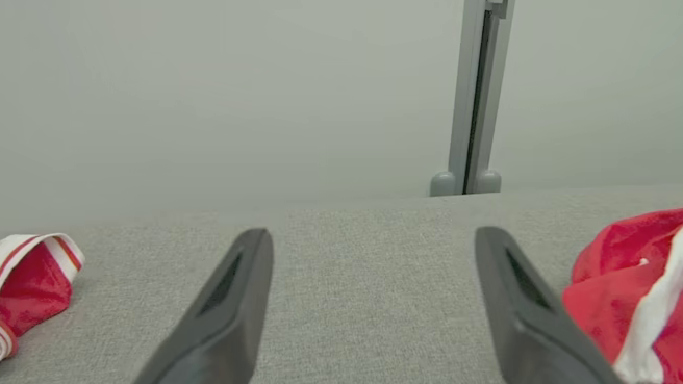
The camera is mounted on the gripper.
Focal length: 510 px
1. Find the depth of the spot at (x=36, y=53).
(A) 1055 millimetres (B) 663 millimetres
B
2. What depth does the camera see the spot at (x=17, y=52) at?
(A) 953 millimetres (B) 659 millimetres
B
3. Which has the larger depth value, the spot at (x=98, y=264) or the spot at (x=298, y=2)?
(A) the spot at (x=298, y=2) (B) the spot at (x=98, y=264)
A
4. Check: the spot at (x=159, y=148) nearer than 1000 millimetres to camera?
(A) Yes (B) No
A
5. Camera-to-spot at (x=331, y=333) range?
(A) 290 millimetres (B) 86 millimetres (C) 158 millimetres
A
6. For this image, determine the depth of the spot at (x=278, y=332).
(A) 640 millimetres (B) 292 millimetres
B
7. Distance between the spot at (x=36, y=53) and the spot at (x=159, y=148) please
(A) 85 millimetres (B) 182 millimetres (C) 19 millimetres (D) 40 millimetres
B
